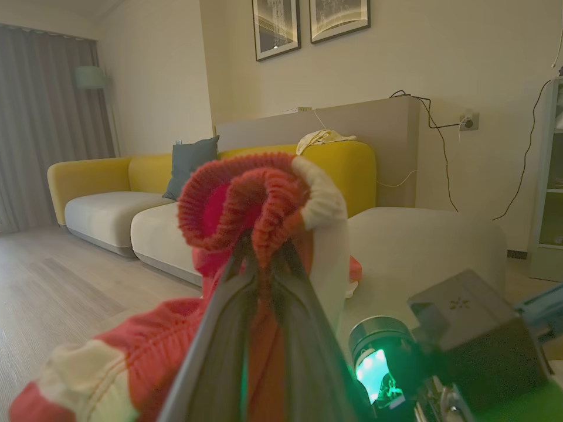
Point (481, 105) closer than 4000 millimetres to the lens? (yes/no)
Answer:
yes
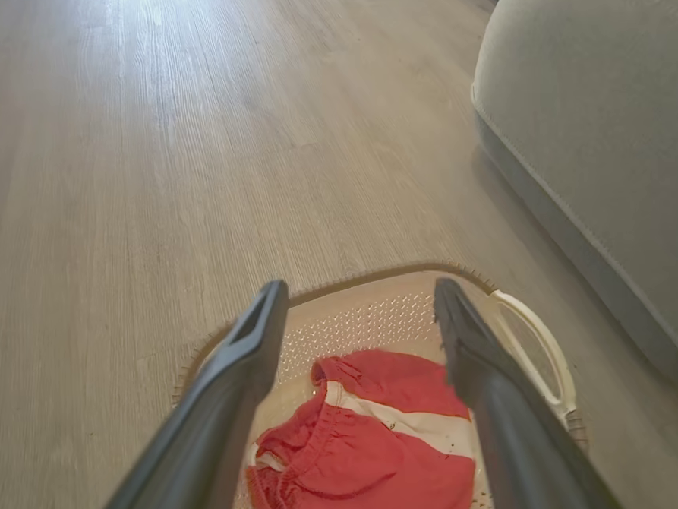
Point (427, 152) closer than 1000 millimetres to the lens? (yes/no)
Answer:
yes
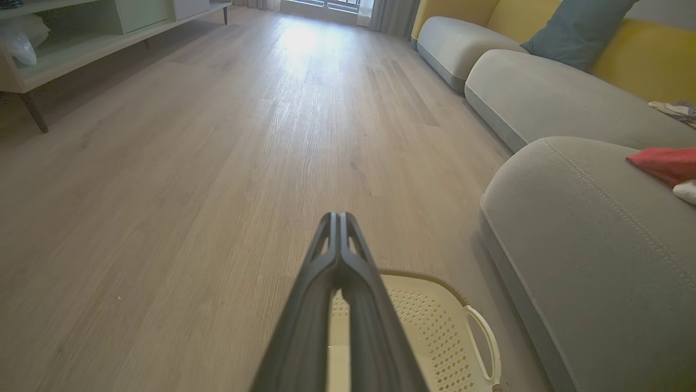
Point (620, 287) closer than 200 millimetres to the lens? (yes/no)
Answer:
no
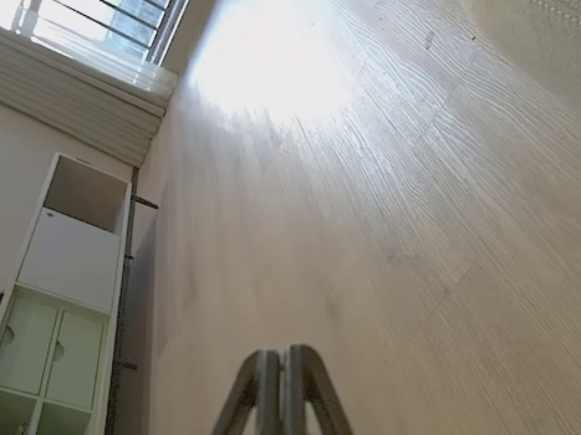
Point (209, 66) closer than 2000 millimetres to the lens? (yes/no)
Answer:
no
